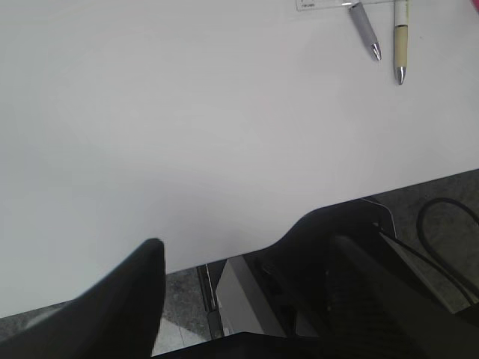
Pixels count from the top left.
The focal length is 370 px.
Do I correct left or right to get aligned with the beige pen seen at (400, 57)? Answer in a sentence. The answer is right.
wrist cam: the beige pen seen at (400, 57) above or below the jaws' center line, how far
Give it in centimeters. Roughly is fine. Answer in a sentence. Offset is 4 centimetres up.
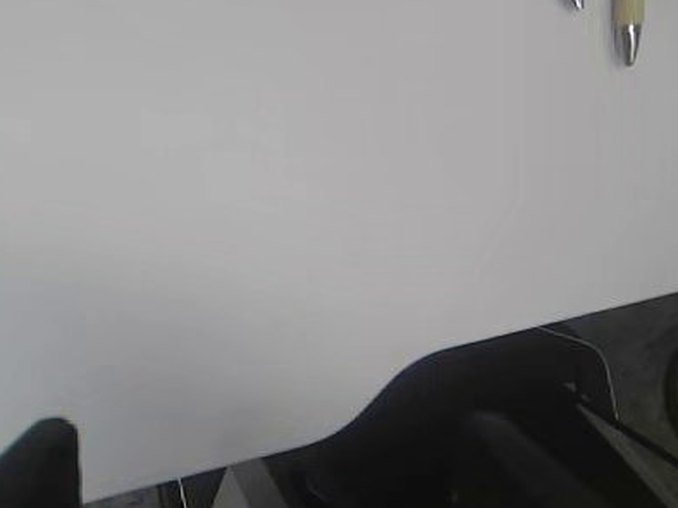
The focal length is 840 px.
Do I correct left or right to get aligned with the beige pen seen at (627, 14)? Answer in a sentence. The answer is right.
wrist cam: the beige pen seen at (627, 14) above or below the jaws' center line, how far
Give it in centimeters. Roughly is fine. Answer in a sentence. Offset is 4 centimetres up.
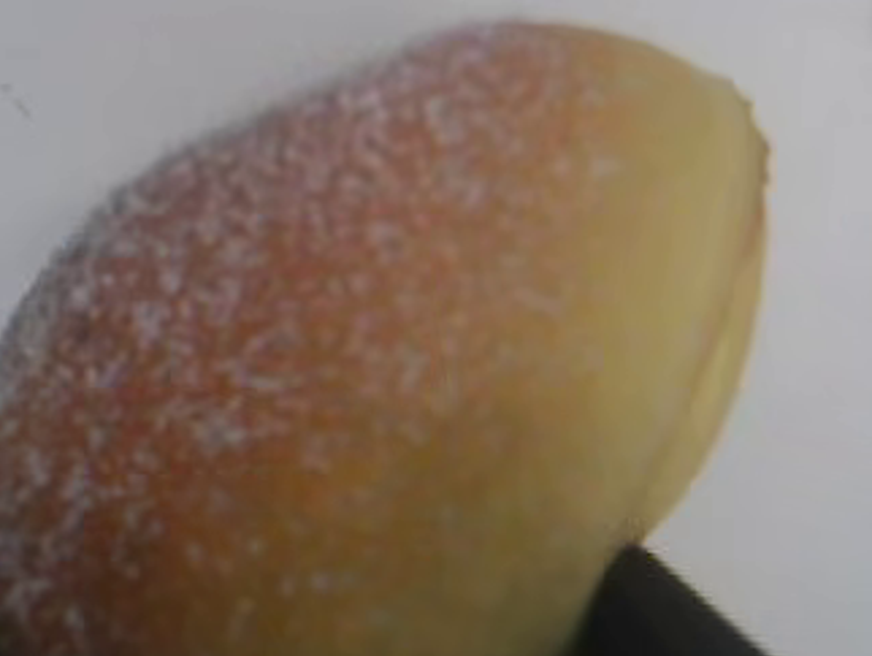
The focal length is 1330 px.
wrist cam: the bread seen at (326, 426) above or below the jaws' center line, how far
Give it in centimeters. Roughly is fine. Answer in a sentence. Offset is 3 centimetres up.
